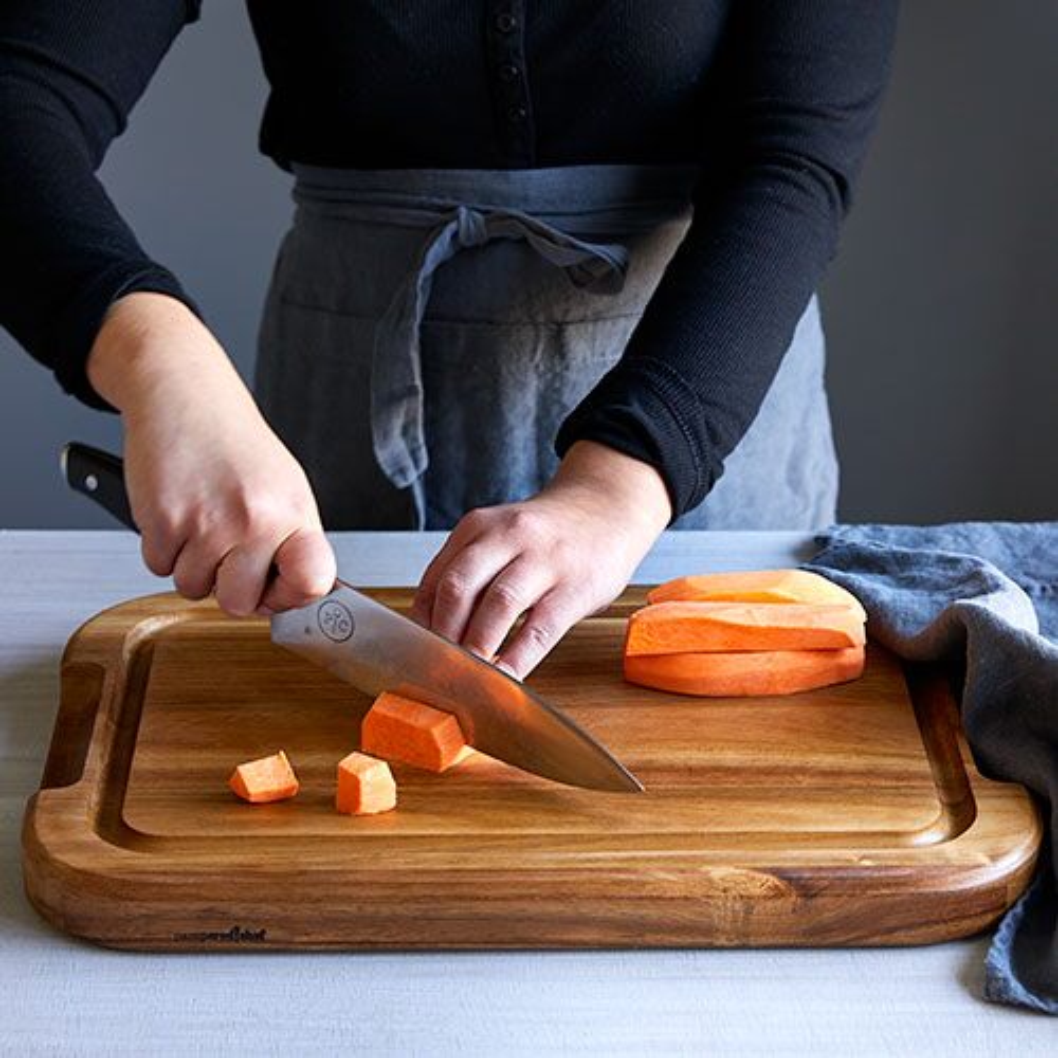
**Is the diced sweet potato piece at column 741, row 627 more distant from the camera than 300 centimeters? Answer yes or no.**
no

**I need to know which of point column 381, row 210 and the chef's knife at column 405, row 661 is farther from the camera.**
point column 381, row 210

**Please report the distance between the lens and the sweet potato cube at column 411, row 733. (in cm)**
150.9 centimeters

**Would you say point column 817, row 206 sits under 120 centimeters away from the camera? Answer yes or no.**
no

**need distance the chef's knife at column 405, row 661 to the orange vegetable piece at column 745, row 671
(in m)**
0.175 meters

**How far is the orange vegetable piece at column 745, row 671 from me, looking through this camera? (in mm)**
1575 millimeters

